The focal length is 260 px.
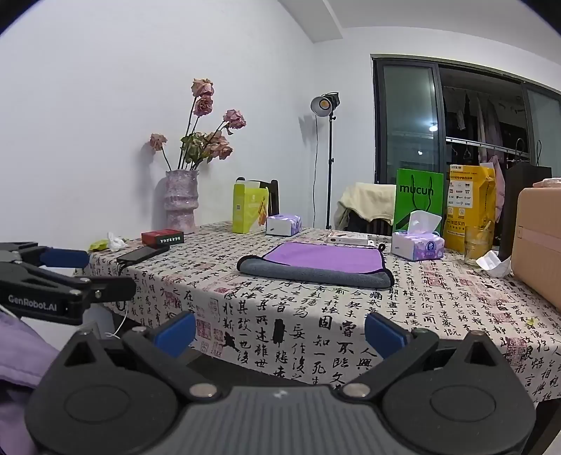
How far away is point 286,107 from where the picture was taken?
5.806 feet

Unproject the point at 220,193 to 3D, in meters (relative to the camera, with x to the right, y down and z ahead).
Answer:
(-0.313, -0.293, 1.259)

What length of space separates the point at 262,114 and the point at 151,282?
138.0 cm

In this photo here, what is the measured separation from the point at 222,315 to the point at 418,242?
515 mm

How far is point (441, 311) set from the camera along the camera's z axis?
0.343m

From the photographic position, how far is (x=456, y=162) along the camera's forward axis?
248.0 centimetres

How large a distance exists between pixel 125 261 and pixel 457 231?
3.317 feet

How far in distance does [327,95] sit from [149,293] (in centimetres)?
204.8

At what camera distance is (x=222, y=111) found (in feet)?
3.774

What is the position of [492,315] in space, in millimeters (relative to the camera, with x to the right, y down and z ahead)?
(340, 103, 311)

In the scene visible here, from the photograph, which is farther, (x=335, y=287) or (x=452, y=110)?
(x=452, y=110)

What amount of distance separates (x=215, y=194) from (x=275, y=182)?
0.575 m

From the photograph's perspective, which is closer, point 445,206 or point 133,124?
point 133,124

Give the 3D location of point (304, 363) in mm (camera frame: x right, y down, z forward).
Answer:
(31, 165, 358)

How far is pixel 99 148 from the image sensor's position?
24.85 inches

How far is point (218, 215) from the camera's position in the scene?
1.271 meters

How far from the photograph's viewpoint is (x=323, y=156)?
210.7 cm

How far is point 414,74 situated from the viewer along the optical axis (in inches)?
72.23

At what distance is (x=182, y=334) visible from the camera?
0.364 feet

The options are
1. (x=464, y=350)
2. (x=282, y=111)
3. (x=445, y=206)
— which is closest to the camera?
(x=464, y=350)

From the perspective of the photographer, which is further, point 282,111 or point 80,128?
point 282,111

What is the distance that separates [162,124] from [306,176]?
1500 mm

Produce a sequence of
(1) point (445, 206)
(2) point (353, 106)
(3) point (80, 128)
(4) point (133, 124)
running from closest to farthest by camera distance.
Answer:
(3) point (80, 128), (4) point (133, 124), (1) point (445, 206), (2) point (353, 106)
